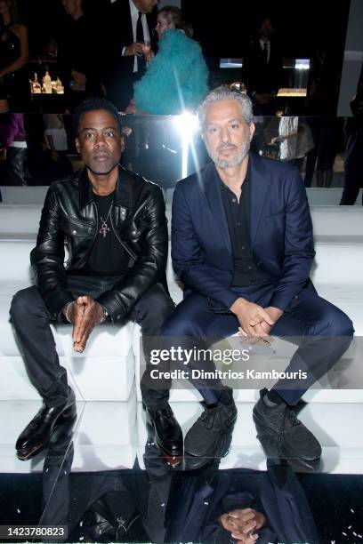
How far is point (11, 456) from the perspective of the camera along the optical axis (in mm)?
1815

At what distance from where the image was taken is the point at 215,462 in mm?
1781

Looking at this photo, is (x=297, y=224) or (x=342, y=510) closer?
(x=342, y=510)

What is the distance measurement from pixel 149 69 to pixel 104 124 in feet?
4.32

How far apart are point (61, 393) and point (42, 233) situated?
0.68 meters

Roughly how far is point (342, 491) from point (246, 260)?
0.91 m

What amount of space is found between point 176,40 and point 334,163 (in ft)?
4.14

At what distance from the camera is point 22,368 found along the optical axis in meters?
2.08

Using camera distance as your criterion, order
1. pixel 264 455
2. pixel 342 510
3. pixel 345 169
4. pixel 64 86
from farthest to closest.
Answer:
pixel 64 86 → pixel 345 169 → pixel 264 455 → pixel 342 510

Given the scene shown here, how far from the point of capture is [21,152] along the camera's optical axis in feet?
9.77

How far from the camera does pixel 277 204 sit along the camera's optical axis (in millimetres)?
1913

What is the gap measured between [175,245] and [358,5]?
7.49 meters

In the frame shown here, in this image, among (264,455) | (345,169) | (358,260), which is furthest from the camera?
(345,169)

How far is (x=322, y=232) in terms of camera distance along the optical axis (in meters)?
2.81

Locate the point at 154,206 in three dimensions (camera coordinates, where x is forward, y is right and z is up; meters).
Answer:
(2.07, -0.12, 0.28)

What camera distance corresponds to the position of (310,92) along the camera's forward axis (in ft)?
21.3

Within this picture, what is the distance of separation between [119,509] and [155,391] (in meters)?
0.46

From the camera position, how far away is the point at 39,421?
190cm

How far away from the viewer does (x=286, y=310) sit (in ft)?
6.25

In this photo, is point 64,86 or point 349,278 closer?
point 349,278

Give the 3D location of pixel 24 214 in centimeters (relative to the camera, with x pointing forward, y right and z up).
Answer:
(291, -94, 35)

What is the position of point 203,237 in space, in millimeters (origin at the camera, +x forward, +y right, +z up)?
(1964, 88, 139)

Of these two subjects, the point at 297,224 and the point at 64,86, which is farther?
the point at 64,86
